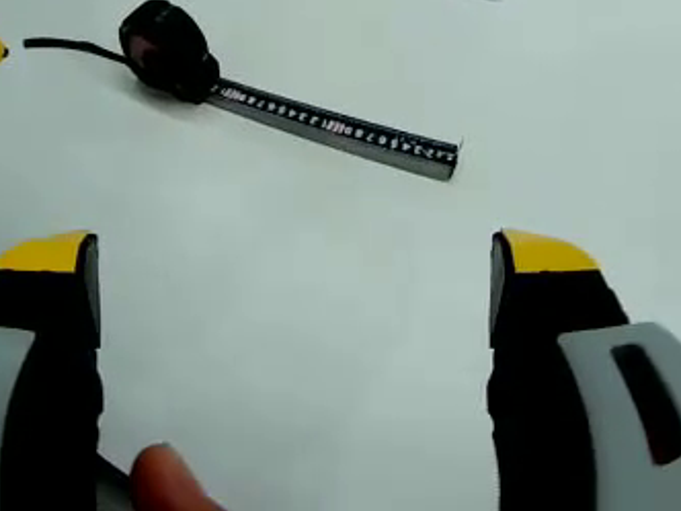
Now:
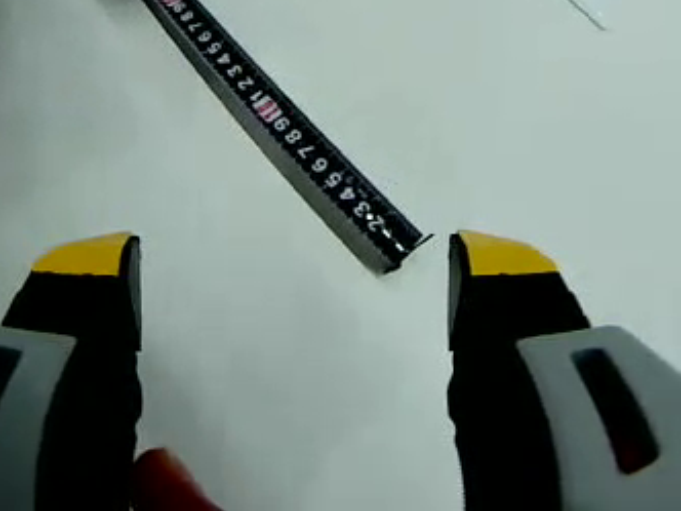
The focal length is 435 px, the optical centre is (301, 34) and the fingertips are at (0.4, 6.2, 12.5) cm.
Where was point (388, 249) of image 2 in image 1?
[443, 161]
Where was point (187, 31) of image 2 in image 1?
[260, 109]
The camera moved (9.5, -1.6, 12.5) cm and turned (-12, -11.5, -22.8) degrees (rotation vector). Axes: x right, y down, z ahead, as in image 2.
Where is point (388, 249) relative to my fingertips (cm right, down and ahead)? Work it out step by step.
Match in image 1: (443, 161)
Lens distortion: large, but it has little effect on this depth
Corrected for the turn = (443, 161) rotated by (12, 11.5, 22.8) degrees = (489, 137)
Parallax in y = 137 - 249 = -112 px
Pixels from centre = 137 - 34 = 103 px
Depth = (focal length * move down - pixels from centre * move ahead) / parallax = (435 * (-1.6) - 103 * 12.5) / (-112) = (-696 - 1287.5) / (-112) = -1983.5 / (-112) = 17.7 cm
Right of the camera: about 4.0 cm
Down from the camera: about 9.7 cm
From the fingertips = (right, down, depth) - fingertips = (4.0, 9.7, 17.7) - (0.4, 6.2, 12.5) = (3.6, 3.5, 5.2) cm
Between the fingers? no
